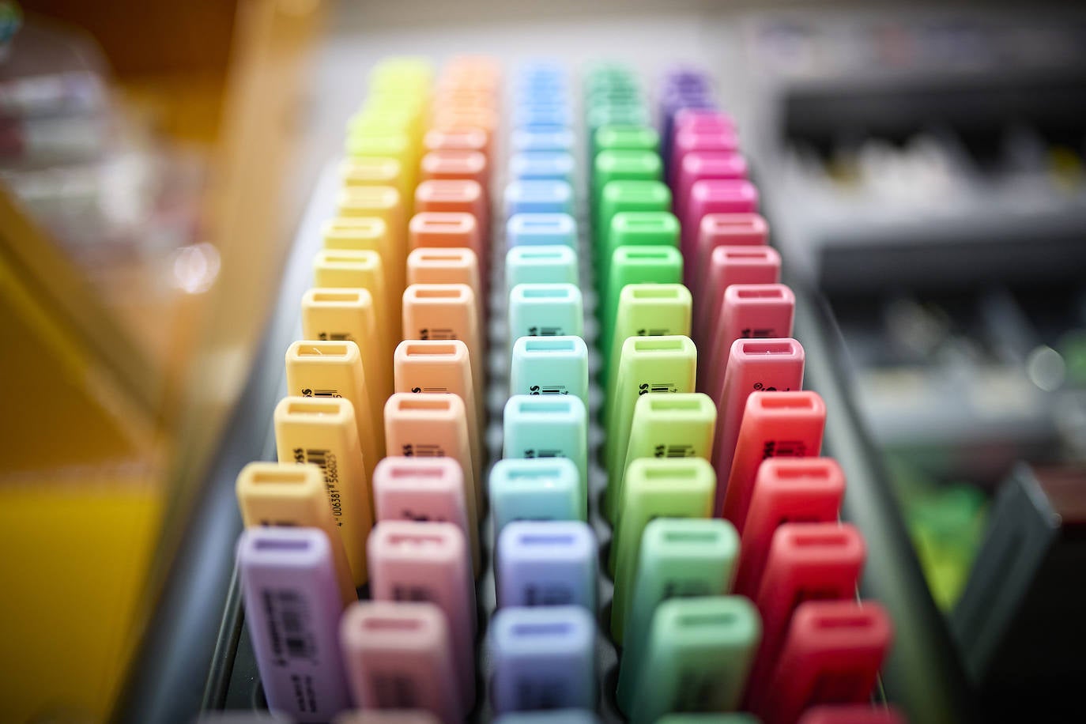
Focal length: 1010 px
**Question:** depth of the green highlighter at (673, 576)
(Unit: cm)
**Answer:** The camera is 24.7 cm from the green highlighter at (673, 576).

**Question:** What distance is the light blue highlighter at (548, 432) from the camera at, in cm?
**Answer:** Approximately 27.3 cm.

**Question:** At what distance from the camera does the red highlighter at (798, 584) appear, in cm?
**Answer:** I'd say 25.0 cm.

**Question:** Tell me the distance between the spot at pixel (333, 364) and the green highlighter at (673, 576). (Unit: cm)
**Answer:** Just about 11.1 cm.

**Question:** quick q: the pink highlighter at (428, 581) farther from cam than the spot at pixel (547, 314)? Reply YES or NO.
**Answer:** NO

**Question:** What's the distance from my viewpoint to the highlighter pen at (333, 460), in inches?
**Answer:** That's 11.0 in.

